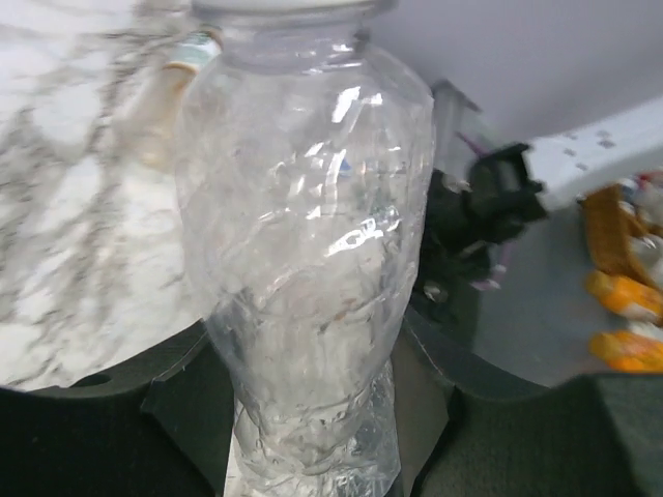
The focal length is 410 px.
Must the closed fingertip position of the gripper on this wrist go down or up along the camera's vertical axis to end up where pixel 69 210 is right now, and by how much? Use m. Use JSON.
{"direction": "up", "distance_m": 0.051}

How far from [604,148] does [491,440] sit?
41.0cm

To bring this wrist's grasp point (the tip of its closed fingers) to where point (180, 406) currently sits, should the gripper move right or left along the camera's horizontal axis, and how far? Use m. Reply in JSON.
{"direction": "left", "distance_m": 0.024}

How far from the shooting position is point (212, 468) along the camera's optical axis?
0.341 ft

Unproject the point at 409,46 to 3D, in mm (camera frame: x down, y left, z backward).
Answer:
(-335, -121, -651)

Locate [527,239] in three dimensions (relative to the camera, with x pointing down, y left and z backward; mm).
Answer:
(-23, -318, -666)

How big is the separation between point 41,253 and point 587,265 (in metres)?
0.83

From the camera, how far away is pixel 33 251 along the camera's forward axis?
28.3 cm

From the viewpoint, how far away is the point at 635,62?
1.920ft

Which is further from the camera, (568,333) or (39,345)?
(568,333)

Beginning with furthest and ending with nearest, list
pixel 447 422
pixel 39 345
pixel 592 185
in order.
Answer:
pixel 592 185, pixel 39 345, pixel 447 422

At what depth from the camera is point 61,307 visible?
0.28 meters

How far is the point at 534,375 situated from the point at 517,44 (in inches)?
19.12

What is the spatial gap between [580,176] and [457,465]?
0.39 meters

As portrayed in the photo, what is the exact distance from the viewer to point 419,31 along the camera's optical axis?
62.8cm

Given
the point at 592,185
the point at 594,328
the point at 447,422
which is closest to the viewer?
the point at 447,422

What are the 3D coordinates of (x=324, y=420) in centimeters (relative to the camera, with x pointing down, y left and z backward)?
(3.4, 0.2, -8.1)

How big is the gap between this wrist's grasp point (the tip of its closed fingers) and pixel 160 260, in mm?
226

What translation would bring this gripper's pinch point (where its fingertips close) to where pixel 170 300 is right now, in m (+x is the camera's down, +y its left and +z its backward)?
(0.019, 0.124, -0.174)

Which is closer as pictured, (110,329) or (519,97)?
(110,329)

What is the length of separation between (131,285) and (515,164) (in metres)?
0.38

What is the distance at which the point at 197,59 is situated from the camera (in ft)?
1.17

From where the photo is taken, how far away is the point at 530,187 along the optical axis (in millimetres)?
399

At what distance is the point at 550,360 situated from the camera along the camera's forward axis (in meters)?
0.58

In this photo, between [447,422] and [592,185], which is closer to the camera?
[447,422]

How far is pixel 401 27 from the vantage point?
62.9 cm

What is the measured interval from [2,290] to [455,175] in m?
0.55
